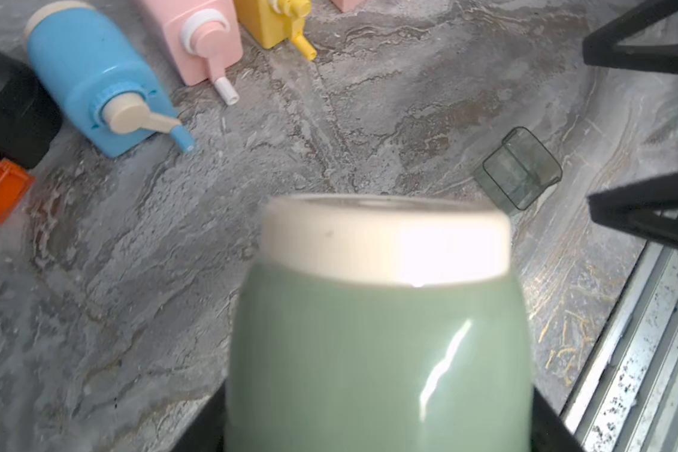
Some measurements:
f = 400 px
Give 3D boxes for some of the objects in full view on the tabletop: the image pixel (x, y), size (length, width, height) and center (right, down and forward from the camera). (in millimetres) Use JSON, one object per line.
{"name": "blue pump bottle", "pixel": [90, 68], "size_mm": [96, 54, 82], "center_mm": [-151, -82, 284]}

